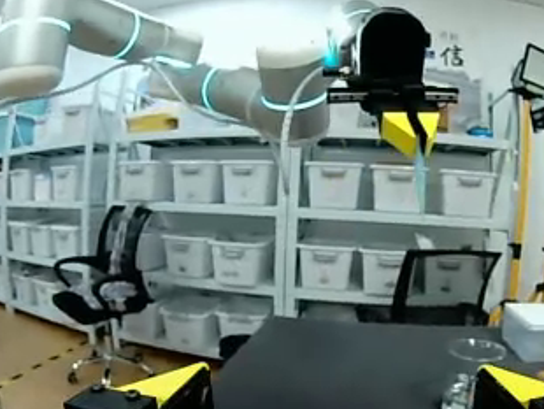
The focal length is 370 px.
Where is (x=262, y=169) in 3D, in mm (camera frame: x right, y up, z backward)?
(-53, 184, -1947)

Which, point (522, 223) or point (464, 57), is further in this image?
point (464, 57)

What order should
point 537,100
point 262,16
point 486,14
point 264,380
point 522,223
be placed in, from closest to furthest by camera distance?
point 264,380
point 522,223
point 537,100
point 486,14
point 262,16

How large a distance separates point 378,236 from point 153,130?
60.96 inches

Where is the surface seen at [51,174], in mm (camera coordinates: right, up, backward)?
(-1729, 268, -2511)

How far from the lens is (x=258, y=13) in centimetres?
256.9

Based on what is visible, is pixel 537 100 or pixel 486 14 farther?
pixel 486 14

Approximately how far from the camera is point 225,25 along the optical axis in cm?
264.6

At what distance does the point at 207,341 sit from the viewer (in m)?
2.032

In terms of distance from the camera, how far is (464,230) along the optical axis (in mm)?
1982

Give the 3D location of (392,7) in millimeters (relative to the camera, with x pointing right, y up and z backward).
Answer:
(109, 201, -320)

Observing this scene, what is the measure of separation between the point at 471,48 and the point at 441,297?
70.05 inches

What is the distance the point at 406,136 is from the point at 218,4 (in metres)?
2.915

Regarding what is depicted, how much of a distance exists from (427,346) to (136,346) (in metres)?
2.289

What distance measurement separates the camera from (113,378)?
5.962ft

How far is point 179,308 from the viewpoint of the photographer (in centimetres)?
216.7

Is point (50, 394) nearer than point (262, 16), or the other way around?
point (50, 394)

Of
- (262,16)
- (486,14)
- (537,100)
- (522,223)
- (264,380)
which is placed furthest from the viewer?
(262,16)

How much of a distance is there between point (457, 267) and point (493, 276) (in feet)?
1.942

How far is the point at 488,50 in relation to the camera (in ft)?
6.853

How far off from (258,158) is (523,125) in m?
1.584

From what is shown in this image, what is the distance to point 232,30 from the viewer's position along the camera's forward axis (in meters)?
2.627

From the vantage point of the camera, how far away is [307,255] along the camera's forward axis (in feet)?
6.135
